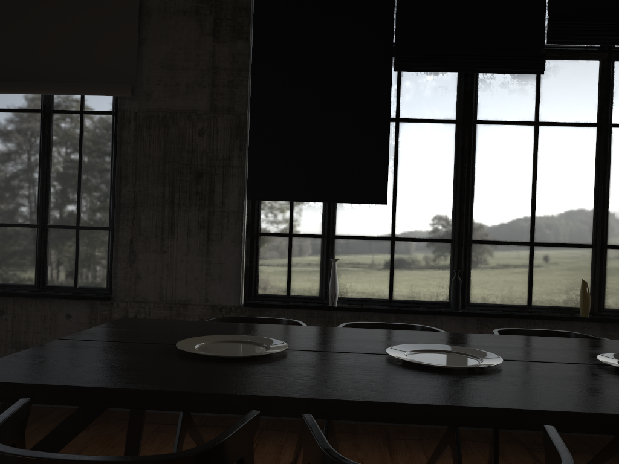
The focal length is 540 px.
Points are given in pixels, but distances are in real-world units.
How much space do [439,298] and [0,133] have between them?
4202mm

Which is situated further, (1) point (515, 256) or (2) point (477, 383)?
(1) point (515, 256)

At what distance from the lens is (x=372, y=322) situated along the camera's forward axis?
375 cm

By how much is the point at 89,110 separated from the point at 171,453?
4243 mm

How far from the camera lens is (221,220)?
4.65 metres

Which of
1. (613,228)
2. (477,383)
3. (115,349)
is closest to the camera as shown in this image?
(477,383)

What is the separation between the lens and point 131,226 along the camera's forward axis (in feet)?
15.4

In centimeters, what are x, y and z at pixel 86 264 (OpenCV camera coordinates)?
(-200, 14, 482)

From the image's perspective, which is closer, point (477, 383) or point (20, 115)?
point (477, 383)

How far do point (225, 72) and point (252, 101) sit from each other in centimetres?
34

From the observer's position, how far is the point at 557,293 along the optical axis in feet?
15.1

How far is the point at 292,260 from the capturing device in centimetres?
472

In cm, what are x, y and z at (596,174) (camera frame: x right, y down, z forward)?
(246, -64, 458)

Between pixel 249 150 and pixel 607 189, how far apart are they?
121 inches

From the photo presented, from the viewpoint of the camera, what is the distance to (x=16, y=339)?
4748 mm

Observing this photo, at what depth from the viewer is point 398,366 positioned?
2316 mm

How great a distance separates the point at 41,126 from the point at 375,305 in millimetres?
3387

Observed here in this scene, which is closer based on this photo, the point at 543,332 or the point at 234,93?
the point at 543,332

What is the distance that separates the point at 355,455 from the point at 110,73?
147 inches

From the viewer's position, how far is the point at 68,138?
4.82 metres

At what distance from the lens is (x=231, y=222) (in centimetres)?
464

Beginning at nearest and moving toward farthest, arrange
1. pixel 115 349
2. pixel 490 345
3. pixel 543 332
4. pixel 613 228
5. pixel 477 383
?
pixel 477 383
pixel 115 349
pixel 490 345
pixel 543 332
pixel 613 228

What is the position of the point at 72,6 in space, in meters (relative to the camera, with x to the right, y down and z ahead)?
(-2.06, -2.11, 4.67)
